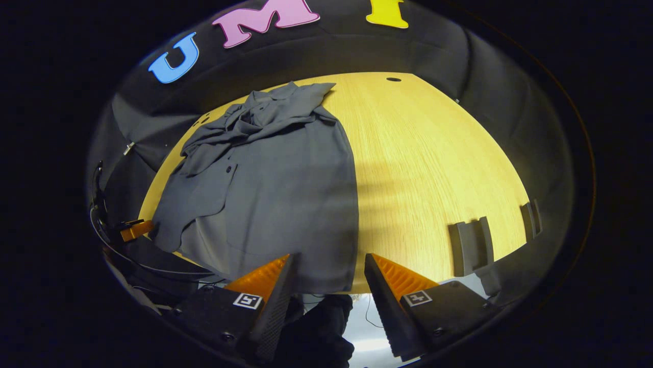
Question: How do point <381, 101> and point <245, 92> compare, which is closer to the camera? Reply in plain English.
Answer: Point <381, 101>.

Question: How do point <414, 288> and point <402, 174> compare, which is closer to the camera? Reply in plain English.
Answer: Point <414, 288>.

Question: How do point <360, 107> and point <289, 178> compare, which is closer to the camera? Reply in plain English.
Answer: Point <289, 178>.

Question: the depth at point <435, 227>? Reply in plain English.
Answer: That's 0.166 m.

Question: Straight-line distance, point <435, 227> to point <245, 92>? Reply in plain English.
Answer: Around 0.853 m.

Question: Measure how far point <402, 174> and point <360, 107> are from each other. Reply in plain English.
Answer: About 0.228 m, straight-line.

